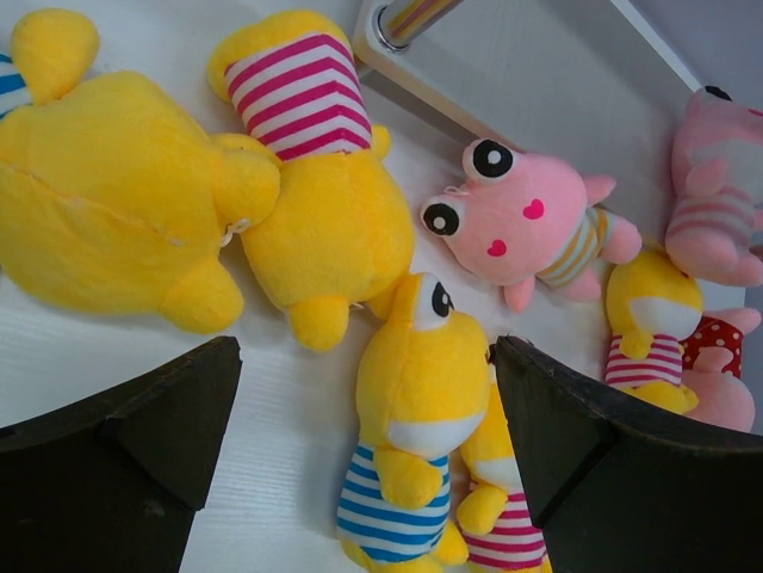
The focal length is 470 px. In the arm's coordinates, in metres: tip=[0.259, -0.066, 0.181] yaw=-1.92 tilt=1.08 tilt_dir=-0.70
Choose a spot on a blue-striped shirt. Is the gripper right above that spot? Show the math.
Blue-striped shirt: pixel (394, 534)
Spot straight below the gripper: (224, 339)
Offset right in the picture ~ 0.088 m
Offset up in the picture ~ -0.118 m
Picture right, in the arm's axes = (cos(yaw), sin(yaw)) = (cos(-1.92), sin(-1.92)) = (-0.342, -0.940)
Picture up, in the arm's axes = (-sin(yaw), cos(yaw)) = (0.940, -0.342)
Move = offset right * picture right + offset up * picture up = 0.088 * (-0.342, -0.940) + (-0.118) * (0.940, -0.342) = (-0.141, -0.042) m
New position = tip + move = (0.259, -0.066) + (-0.141, -0.042) = (0.118, -0.108) m
Length of the move = sqrt((-0.141)**2 + (-0.042)**2) = 0.147 m
Lined up (within 0.02 m)? 0.147 >= 0.02, so no
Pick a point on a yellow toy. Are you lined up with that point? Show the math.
Yellow toy: pixel (121, 197)
Spot straight below the gripper: (224, 339)
Offset right in the picture ~ -0.066 m
Offset up in the picture ~ 0.060 m
Picture right, in the arm's axes = (cos(yaw), sin(yaw)) = (cos(-1.92), sin(-1.92)) = (-0.342, -0.940)
Picture up, in the arm's axes = (-sin(yaw), cos(yaw)) = (0.940, -0.342)
Move = offset right * picture right + offset up * picture up = -0.066 * (-0.342, -0.940) + 0.060 * (0.940, -0.342) = (0.079, 0.042) m
New position = tip + move = (0.259, -0.066) + (0.079, 0.042) = (0.338, -0.024) m
Length of the move = sqrt(0.079**2 + 0.042**2) = 0.089 m
Lined up (within 0.02 m)? 0.089 >= 0.02, so no
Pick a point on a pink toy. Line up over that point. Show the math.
Pink toy: pixel (522, 221)
Spot straight below the gripper: (224, 339)
Offset right in the picture ~ 0.187 m
Offset up in the picture ~ 0.084 m
Picture right, in the arm's axes = (cos(yaw), sin(yaw)) = (cos(-1.92), sin(-1.92)) = (-0.342, -0.940)
Picture up, in the arm's axes = (-sin(yaw), cos(yaw)) = (0.940, -0.342)
Move = offset right * picture right + offset up * picture up = 0.187 * (-0.342, -0.940) + 0.084 * (0.940, -0.342) = (0.015, -0.205) m
New position = tip + move = (0.259, -0.066) + (0.015, -0.205) = (0.274, -0.271) m
Length of the move = sqrt(0.015**2 + (-0.205)**2) = 0.206 m
Lined up before the move (within 0.02 m)? 0.206 >= 0.02, so no
